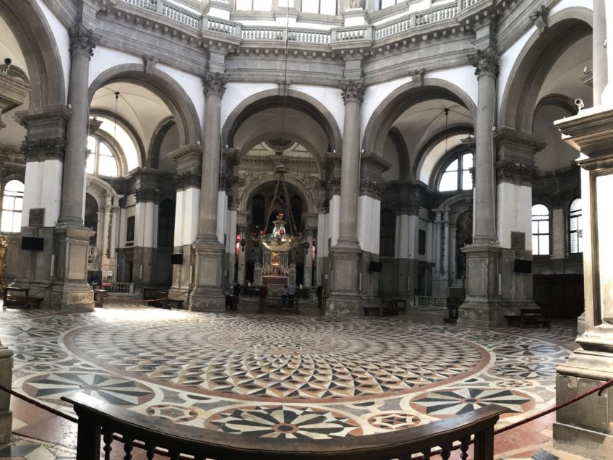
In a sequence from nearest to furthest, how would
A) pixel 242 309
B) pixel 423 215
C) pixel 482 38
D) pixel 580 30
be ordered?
pixel 580 30
pixel 482 38
pixel 242 309
pixel 423 215

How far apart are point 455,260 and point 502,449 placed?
23.3 meters

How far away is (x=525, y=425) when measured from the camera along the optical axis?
4.38 m

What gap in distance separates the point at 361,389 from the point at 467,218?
22033 mm

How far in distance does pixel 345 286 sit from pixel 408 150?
10.4m

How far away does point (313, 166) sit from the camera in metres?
31.6

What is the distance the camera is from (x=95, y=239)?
25.0 metres

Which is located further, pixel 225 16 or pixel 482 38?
pixel 225 16

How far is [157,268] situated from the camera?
23625mm

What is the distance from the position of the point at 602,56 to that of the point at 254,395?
4.83 metres

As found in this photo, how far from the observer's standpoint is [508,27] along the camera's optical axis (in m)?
13.7

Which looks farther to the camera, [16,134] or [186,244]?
[16,134]

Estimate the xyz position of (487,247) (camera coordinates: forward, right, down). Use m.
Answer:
(13.34, 5.02, 0.49)

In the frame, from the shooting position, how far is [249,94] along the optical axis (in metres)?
17.3

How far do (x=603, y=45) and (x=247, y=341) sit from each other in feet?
23.0

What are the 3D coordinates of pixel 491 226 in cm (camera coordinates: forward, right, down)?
(1372, 528, -9)

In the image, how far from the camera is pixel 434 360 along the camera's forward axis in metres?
7.52

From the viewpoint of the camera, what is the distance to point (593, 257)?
158 inches

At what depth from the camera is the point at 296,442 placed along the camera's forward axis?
2007 mm

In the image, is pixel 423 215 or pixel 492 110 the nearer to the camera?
pixel 492 110

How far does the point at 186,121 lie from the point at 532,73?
11114mm

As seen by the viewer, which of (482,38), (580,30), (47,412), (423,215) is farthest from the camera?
(423,215)

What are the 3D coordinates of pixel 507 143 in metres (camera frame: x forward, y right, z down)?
(13.94, 5.82, -2.50)
